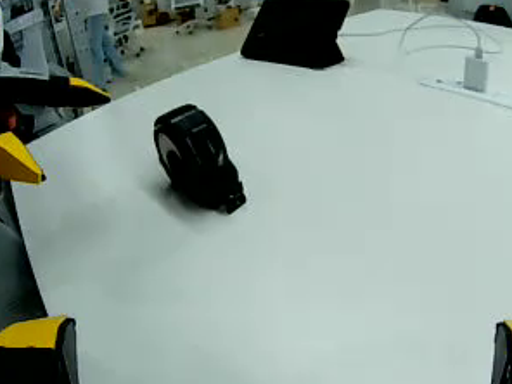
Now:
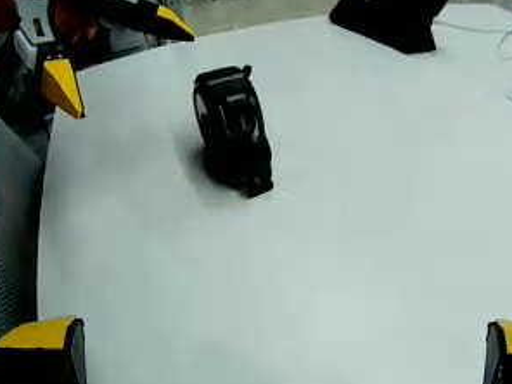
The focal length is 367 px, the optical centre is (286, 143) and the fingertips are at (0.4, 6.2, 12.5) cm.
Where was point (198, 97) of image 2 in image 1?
[161, 137]
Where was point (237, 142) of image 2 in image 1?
[207, 168]
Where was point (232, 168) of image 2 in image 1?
[208, 191]
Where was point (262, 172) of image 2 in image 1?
[234, 189]
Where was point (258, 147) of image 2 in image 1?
[224, 169]
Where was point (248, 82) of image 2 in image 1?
[202, 114]
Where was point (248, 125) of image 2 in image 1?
[215, 149]
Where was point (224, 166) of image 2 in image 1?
[199, 191]
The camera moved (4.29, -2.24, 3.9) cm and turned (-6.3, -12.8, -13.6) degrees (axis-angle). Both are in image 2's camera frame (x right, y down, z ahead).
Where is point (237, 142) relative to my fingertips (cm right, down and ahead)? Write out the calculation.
In image 1: (207, 168)
Lens distortion: small
Without the rotation = (207, 168) rotated by (6.3, 12.8, 13.6) degrees = (291, 118)
Parallax in x = 291 - 237 = 54 px
Pixels from centre = 291 - 286 = 5 px
Depth = (focal length * move right - pixels from centre * move ahead) / parallax = (367 * 4.29 - 5 * 3.9) / 54 = (1574.43 - 19.5) / 54 = 1554.93 / 54 = 28.8 cm
Right of the camera = (x - centre x) * depth / focal length = (237 - 286) * 28.8 / 367 = -3.8 cm
Down from the camera = (y - centre y) * depth / focal length = (142 - 143) * 28.8 / 367 = -0.1 cm
From the fingertips = (right, down, depth) - fingertips = (-3.8, -0.1, 28.8) - (0.4, 6.2, 12.5) = (-4.2, -6.3, 16.3) cm
Between the fingers? no
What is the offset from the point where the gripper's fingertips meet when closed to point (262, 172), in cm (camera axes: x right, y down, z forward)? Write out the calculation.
In image 1: (234, 189)
Lens distortion: small
Without the rotation = (234, 189) rotated by (6.3, 12.8, 13.6) degrees = (311, 145)
Parallax in x = 311 - 262 = 49 px
Pixels from centre = 311 - 286 = 25 px
Depth = (focal length * move right - pixels from centre * move ahead) / parallax = (367 * 4.29 - 25 * 3.9) / 49 = (1574.43 - 97.5) / 49 = 1476.93 / 49 = 30.1 cm
Right of the camera = (x - centre x) * depth / focal length = (262 - 286) * 30.1 / 367 = -2.0 cm
Down from the camera = (y - centre y) * depth / focal length = (172 - 143) * 30.1 / 367 = 2.4 cm
From the fingertips = (right, down, depth) - fingertips = (-2.0, 2.4, 30.1) - (0.4, 6.2, 12.5) = (-2.4, -3.8, 17.6) cm
Between the fingers? no
